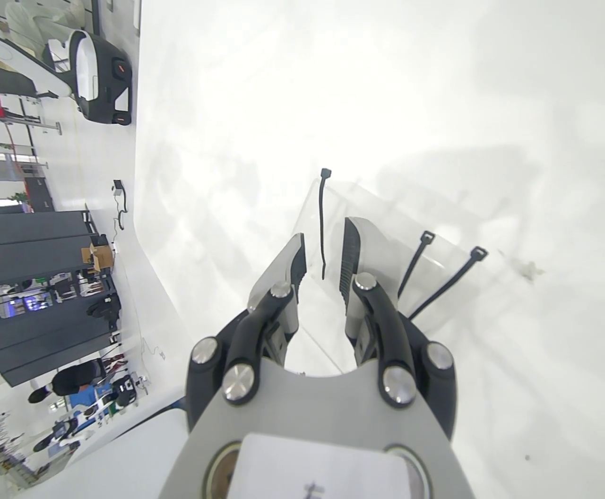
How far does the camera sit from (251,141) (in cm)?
20.7

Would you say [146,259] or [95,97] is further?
[146,259]

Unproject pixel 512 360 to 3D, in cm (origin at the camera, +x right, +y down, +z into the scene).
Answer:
(10.0, 6.6, 11.0)

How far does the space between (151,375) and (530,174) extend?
203.19 inches

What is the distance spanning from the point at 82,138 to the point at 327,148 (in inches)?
212.15

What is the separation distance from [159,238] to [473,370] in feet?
1.573

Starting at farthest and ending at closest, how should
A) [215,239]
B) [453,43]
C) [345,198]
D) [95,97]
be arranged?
[95,97], [215,239], [345,198], [453,43]

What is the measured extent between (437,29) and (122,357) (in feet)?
21.543

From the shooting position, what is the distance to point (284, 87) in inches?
6.75

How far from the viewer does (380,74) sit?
126 mm

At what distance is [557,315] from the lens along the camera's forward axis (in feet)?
0.319

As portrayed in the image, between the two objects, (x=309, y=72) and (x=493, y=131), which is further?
(x=309, y=72)

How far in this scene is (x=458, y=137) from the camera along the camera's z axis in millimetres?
108

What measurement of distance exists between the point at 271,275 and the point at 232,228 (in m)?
0.178

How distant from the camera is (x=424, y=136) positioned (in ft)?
0.385

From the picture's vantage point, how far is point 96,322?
3.956m

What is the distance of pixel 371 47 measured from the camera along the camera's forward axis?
0.126 m

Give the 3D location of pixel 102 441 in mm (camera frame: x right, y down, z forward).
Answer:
(-330, 314, 315)

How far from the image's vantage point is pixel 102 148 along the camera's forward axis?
3.008 m

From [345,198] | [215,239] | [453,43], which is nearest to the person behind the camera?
[453,43]

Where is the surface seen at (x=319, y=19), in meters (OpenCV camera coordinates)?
(-0.001, -0.145, 0.143)

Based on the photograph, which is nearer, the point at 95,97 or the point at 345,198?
the point at 345,198

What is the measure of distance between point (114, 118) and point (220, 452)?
322.3 centimetres
